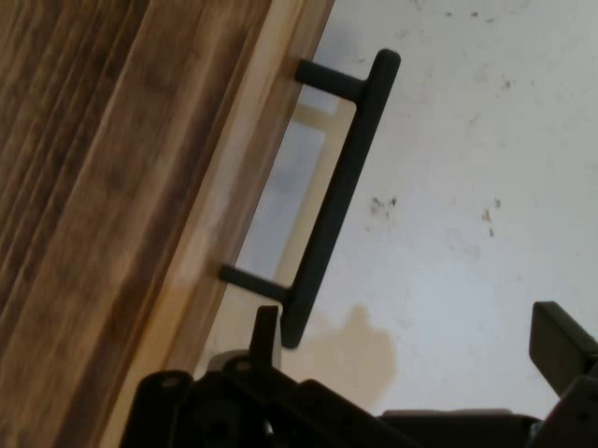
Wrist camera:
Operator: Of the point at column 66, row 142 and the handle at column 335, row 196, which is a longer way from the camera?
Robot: handle at column 335, row 196
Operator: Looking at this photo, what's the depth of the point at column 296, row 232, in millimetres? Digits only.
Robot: 387
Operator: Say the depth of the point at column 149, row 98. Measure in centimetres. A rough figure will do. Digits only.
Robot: 26
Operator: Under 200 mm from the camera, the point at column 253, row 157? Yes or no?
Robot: No.
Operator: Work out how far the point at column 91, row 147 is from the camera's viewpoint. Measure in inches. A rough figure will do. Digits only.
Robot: 10
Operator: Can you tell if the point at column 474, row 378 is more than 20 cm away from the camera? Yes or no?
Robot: Yes.
